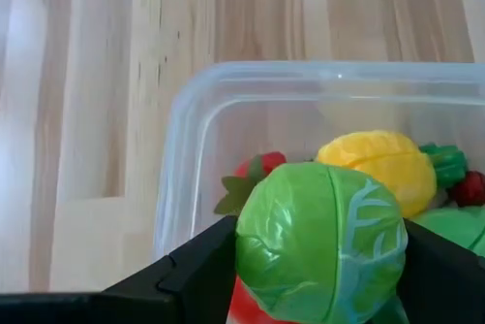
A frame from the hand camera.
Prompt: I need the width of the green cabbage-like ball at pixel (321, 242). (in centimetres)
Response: About 4.8 centimetres, judging by the image.

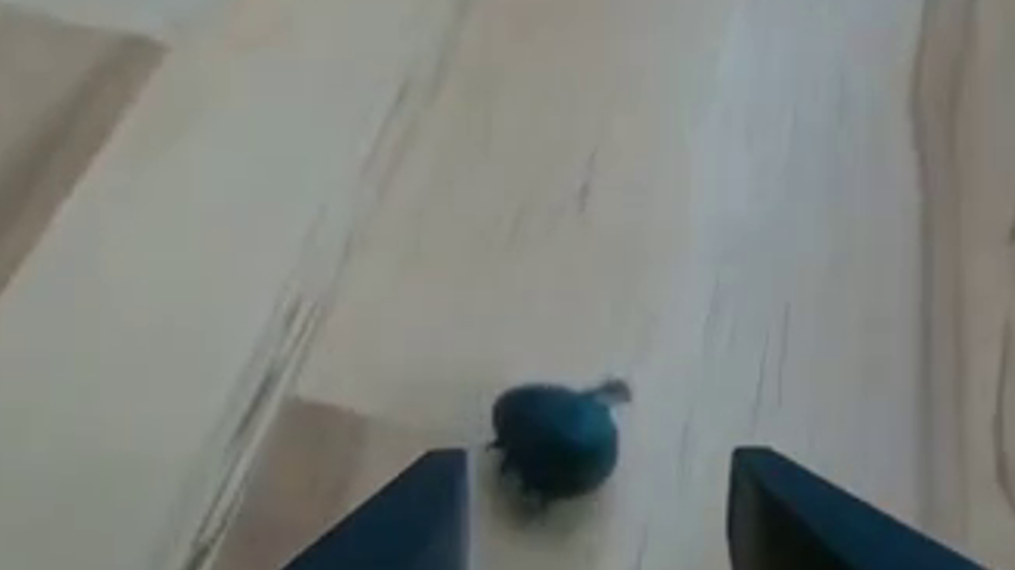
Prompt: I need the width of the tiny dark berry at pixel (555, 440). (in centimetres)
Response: About 1.5 centimetres, judging by the image.

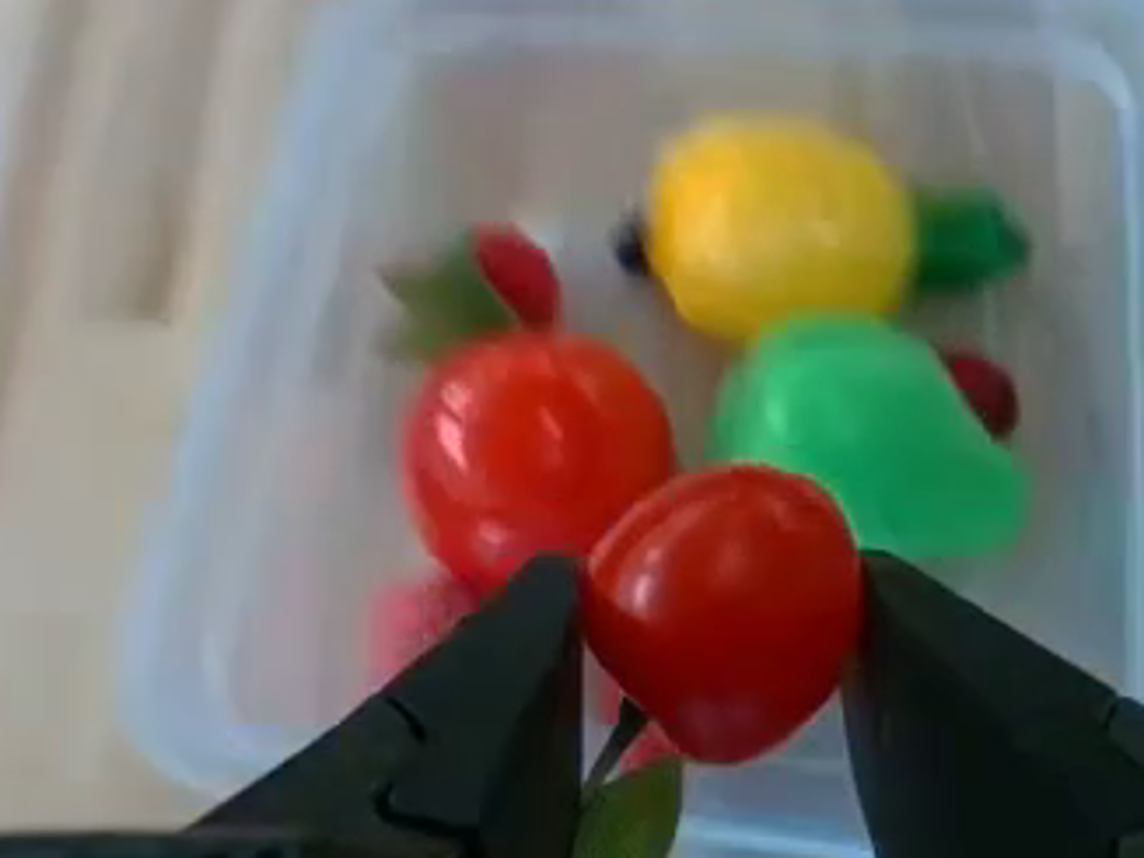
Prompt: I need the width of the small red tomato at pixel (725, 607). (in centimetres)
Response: About 2.5 centimetres, judging by the image.

